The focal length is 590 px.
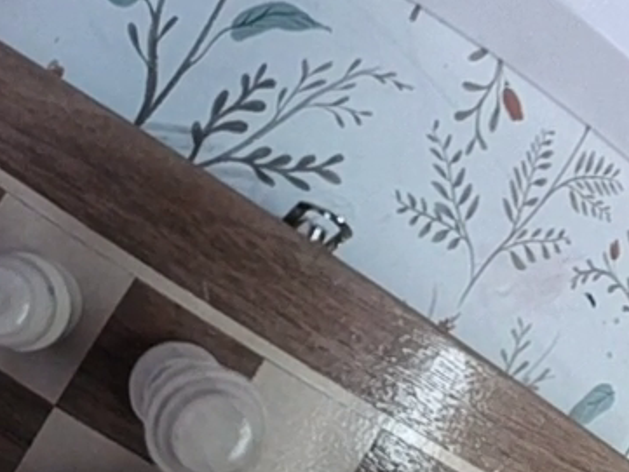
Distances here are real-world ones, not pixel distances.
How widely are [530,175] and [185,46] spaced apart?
10.8 centimetres

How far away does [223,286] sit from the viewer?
11.6 centimetres

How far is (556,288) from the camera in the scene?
0.174 meters

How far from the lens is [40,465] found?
0.327 ft

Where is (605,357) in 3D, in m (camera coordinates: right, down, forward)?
(0.097, 0.039, 0.179)

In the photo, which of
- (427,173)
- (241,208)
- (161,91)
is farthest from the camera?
(427,173)

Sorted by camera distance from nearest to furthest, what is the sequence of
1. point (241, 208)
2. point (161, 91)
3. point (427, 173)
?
1. point (241, 208)
2. point (161, 91)
3. point (427, 173)

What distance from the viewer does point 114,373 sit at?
0.350ft

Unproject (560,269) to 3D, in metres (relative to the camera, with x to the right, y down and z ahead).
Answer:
(0.077, 0.010, 0.176)

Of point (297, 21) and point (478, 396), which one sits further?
point (297, 21)

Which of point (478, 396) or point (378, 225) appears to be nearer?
point (478, 396)

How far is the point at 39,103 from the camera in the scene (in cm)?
10.7

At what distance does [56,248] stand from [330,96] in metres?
0.083

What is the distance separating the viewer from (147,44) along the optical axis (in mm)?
141

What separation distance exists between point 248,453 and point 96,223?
0.061m

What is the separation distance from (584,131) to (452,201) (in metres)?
0.062

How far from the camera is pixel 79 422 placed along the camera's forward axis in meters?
0.103

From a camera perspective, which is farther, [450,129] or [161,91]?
[450,129]

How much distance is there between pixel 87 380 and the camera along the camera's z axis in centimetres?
10.5

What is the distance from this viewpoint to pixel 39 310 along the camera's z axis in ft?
0.227

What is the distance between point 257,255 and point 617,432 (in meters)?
0.145

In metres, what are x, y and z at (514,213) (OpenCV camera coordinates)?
(0.060, -0.007, 0.171)
